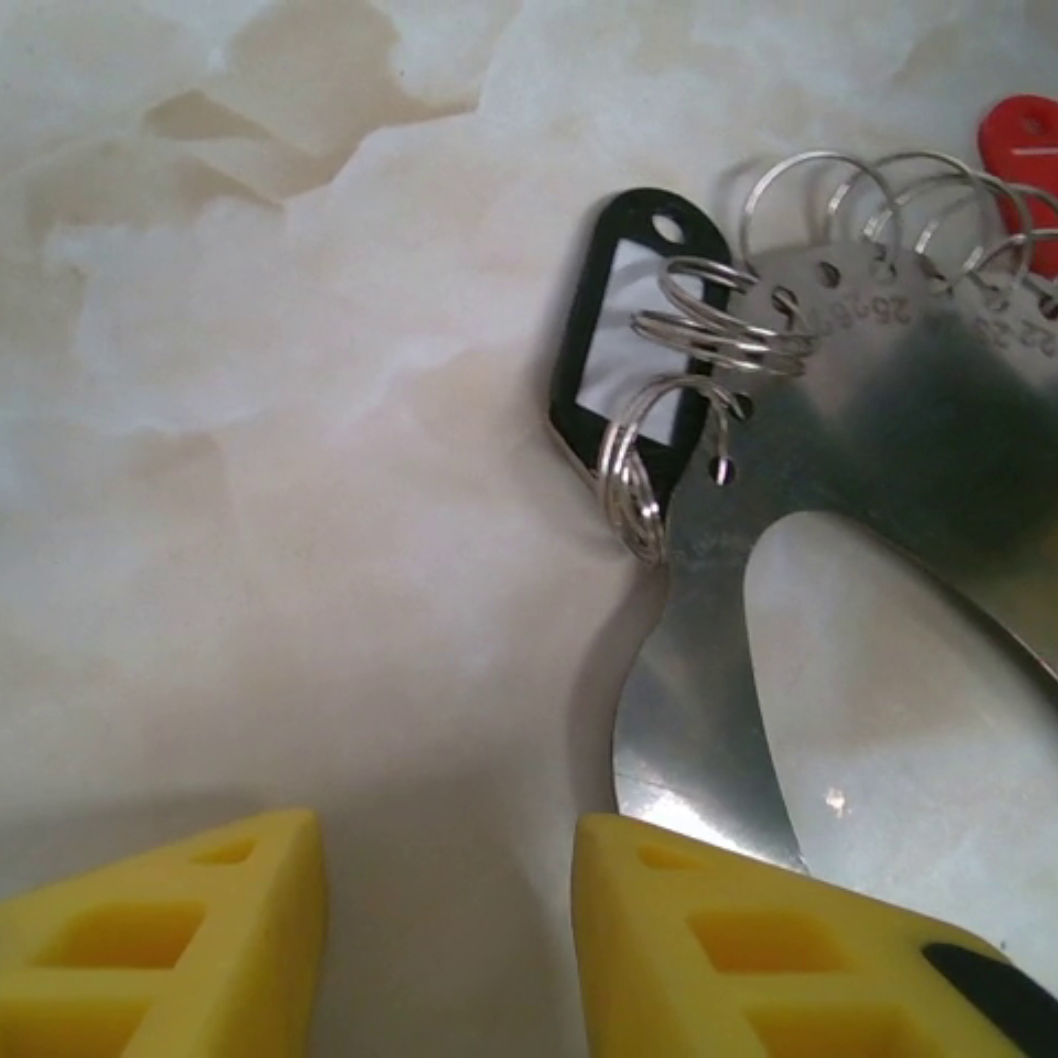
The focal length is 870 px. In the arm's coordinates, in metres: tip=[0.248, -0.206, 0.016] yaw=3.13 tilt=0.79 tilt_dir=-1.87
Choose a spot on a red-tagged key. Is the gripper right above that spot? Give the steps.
Red-tagged key: at (1034, 144)
Spot straight below the gripper: (431, 849)
Gap right in the picture ≈ 0.106 m
Gap up in the picture ≈ 0.115 m
Picture right, in the arm's axes = (cos(yaw), sin(yaw)) = (cos(3.13), sin(3.13)) = (-1.000, 0.012)
Picture up, in the arm's axes = (-sin(yaw), cos(yaw)) = (-0.012, -1.000)
Move = gap right * picture right + gap up * picture up = 0.106 * (-1.000, 0.012) + 0.115 * (-0.012, -1.000) = (-0.107, -0.114) m
Target = tip + move = (0.248, -0.206) + (-0.107, -0.114) = (0.141, -0.320) m
Length of the move = sqrt((-0.107)^2 + (-0.114)^2) = 0.156 m
Lined up (within 0.02 m)? 0.156 >= 0.02, so no
